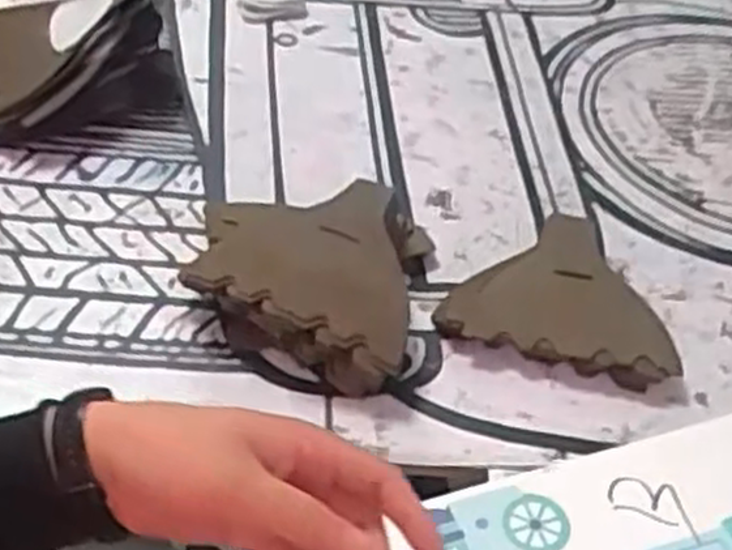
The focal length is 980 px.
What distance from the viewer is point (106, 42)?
829 mm

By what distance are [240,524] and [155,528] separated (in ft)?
0.163

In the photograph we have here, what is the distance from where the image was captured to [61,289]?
0.698m

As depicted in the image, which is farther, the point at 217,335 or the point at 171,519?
the point at 217,335

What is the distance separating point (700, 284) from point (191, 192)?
404 millimetres

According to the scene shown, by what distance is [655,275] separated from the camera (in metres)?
0.770

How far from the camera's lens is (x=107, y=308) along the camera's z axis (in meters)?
0.686

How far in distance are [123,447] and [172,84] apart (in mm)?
507

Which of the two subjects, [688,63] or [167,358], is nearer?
[167,358]

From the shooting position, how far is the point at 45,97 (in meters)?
0.805

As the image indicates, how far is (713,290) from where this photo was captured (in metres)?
0.765

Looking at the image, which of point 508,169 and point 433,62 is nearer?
point 508,169

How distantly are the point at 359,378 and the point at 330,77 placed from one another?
0.402 meters

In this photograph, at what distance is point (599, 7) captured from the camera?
3.560 feet

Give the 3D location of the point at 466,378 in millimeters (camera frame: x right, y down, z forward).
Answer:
(68, 72, 670)

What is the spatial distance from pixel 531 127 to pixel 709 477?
0.393 m

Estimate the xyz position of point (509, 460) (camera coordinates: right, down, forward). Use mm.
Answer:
(92, 120, 624)

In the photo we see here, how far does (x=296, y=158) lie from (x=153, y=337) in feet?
0.782

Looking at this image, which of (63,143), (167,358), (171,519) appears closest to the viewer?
(171,519)

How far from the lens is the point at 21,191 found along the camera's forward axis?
77.0cm

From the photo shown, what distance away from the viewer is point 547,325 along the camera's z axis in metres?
0.679

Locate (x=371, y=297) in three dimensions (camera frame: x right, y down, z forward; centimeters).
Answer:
(0.3, 1.6, 64.5)

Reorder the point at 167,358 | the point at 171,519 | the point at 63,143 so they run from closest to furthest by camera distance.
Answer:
the point at 171,519, the point at 167,358, the point at 63,143
